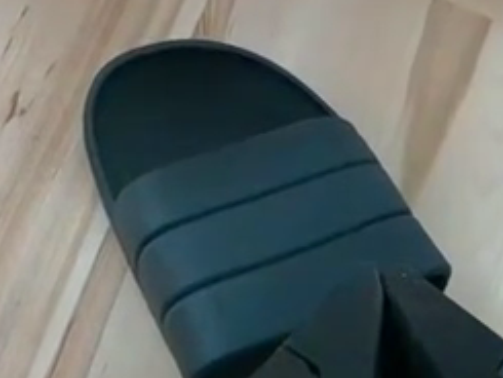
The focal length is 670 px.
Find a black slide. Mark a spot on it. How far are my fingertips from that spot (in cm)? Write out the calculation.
Where the fingertips would meet: pixel (390, 299), depth ≈ 11.0 cm
Black slide: pixel (257, 210), depth ≈ 20.7 cm
Forward = object depth - fingertip depth = 20.7 - 11.0 = 9.7 cm
Right of the fingertips ≈ -3.2 cm
Down from the fingertips ≈ -1.0 cm
Distance = √(forward² + right² + down²) = √(9.7² + (-3.2)² + (-1.0)²) = 10.3 cm
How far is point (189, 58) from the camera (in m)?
0.244
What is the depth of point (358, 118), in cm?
28.4
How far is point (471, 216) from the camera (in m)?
0.282
